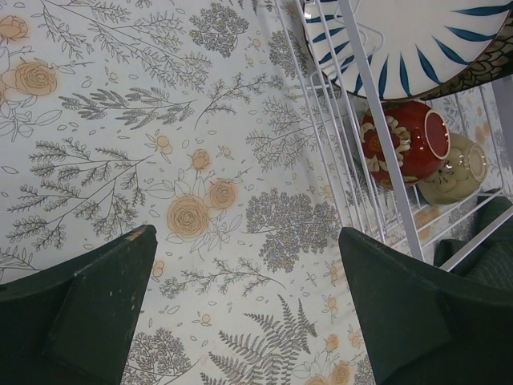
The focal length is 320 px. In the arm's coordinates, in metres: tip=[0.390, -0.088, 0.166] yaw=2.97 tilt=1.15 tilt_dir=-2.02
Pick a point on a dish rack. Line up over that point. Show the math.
Dish rack: at (396, 230)
Spot straight below the gripper: (161, 243)
Gap right in the picture ≈ 0.326 m
Gap up in the picture ≈ 0.027 m
Picture right, in the arm's axes = (cos(yaw), sin(yaw)) = (cos(2.97), sin(2.97)) = (-0.985, 0.171)
Picture up, in the arm's axes = (-sin(yaw), cos(yaw)) = (-0.171, -0.985)
Move = gap right * picture right + gap up * picture up = 0.326 * (-0.985, 0.171) + 0.027 * (-0.171, -0.985) = (-0.326, 0.029) m
New position = tip + move = (0.390, -0.088) + (-0.326, 0.029) = (0.064, -0.059) m
Distance to move = sqrt((-0.326)^2 + 0.029^2) = 0.327 m
Lined up to begin with (within 0.02 m)? 0.327 >= 0.02, so no
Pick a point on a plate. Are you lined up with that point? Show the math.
Plate: at (419, 42)
Spot straight below the gripper: (161, 243)
Gap right in the picture ≈ 0.228 m
Gap up in the picture ≈ 0.214 m
Picture right, in the arm's axes = (cos(yaw), sin(yaw)) = (cos(2.97), sin(2.97)) = (-0.985, 0.171)
Picture up, in the arm's axes = (-sin(yaw), cos(yaw)) = (-0.171, -0.985)
Move = gap right * picture right + gap up * picture up = 0.228 * (-0.985, 0.171) + 0.214 * (-0.171, -0.985) = (-0.261, -0.172) m
New position = tip + move = (0.390, -0.088) + (-0.261, -0.172) = (0.129, -0.260) m
Distance to move = sqrt((-0.261)^2 + (-0.172)^2) = 0.313 m
Lined up (within 0.02 m)? 0.313 >= 0.02, so no
